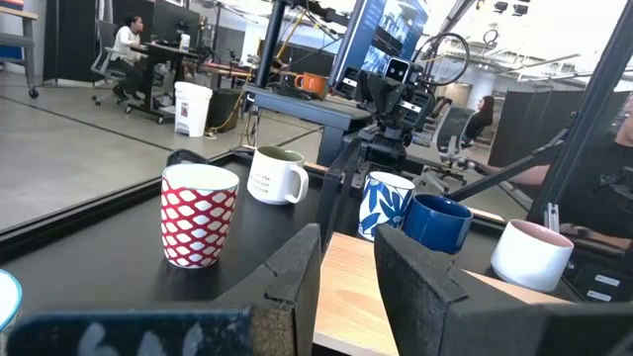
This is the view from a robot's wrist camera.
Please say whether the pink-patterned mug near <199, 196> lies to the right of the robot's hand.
no
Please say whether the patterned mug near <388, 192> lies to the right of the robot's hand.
yes
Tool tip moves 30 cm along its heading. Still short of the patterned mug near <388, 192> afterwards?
yes
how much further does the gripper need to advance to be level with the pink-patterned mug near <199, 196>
0.219 m
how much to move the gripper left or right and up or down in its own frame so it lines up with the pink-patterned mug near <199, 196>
left 0.139 m / down 0.077 m
